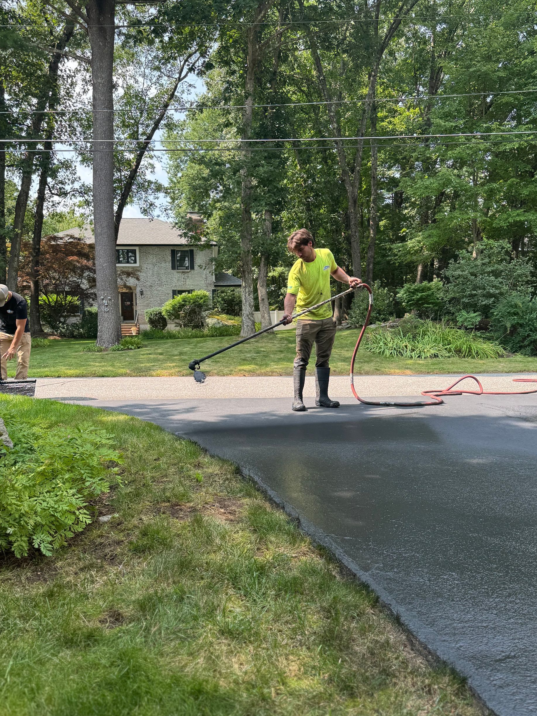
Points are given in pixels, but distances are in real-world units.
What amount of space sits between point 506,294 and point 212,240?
39.5 feet

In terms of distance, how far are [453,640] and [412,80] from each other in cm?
2961

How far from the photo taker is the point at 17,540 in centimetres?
271

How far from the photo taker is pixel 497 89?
21188 mm

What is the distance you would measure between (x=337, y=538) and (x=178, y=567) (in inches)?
36.9

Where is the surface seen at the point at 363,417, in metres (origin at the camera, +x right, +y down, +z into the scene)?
(1.19, 0.74, 6.88)

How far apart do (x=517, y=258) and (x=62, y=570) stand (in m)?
20.5

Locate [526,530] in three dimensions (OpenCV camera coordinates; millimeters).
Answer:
(1540, 1031, 3277)

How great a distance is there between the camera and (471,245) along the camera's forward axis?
943 inches

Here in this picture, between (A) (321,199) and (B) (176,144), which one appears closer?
(A) (321,199)

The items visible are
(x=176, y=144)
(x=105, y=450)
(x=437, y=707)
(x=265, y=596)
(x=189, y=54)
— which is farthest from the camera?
(x=176, y=144)

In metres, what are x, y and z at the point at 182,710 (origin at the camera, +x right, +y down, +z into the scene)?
(-0.27, 1.08, 1.68)

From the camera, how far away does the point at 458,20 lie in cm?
2354

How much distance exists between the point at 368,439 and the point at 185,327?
2430 cm

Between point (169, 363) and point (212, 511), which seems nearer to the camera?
point (212, 511)

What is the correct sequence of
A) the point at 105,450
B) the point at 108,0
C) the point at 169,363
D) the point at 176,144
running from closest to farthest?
the point at 105,450
the point at 169,363
the point at 108,0
the point at 176,144

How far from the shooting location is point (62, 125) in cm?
2363

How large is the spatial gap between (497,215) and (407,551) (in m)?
21.7

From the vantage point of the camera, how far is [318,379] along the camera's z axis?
300 inches

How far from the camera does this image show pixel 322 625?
2179mm

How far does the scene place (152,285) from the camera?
34.2 meters

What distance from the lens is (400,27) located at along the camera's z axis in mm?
24854

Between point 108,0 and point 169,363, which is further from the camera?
point 108,0
